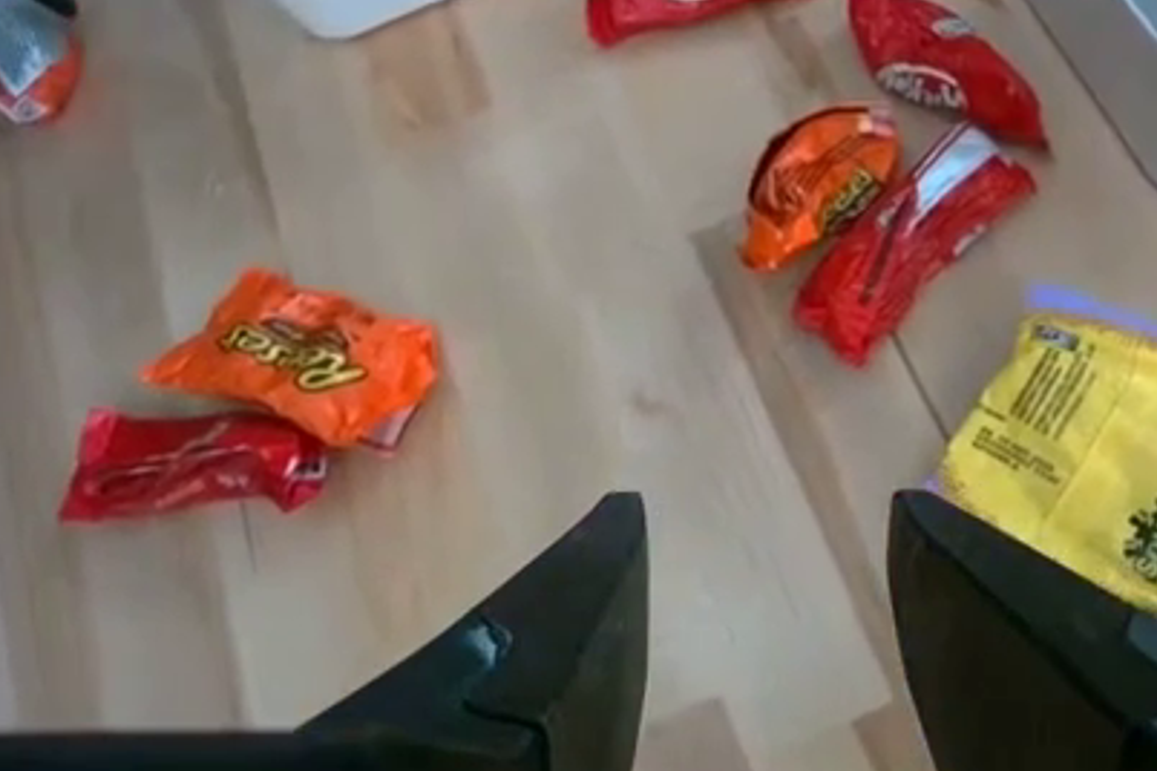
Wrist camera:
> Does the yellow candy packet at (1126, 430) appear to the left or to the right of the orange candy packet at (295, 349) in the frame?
right
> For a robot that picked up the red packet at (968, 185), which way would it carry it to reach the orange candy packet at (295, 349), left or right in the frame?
left
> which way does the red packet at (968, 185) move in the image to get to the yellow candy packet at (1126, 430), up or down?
down
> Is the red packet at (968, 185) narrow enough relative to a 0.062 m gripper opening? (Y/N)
Y
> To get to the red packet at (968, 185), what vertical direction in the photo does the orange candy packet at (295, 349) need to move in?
up
